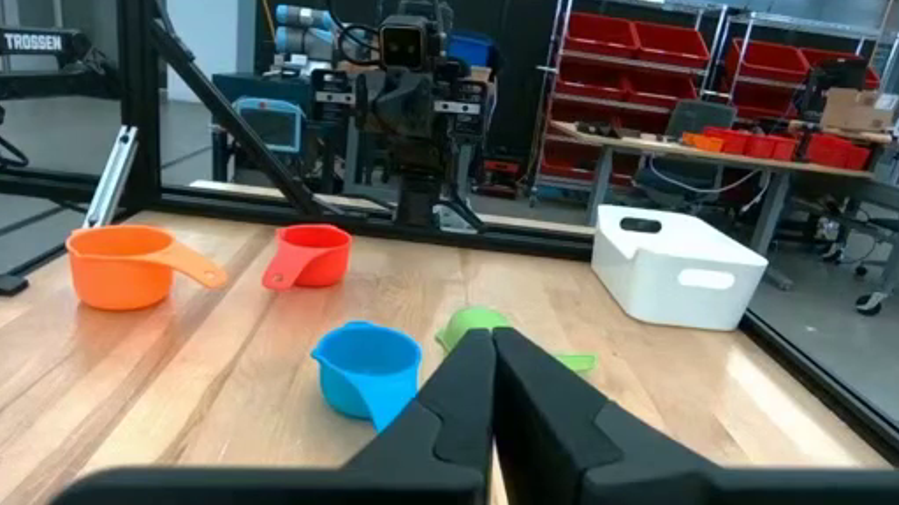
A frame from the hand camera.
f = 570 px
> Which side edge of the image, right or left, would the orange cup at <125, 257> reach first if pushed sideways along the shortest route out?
Left
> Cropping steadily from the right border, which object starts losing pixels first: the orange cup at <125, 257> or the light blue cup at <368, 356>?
The light blue cup
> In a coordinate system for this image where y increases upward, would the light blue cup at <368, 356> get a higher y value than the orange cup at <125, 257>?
No
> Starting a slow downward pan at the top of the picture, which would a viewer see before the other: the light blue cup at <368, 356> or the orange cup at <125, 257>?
The orange cup
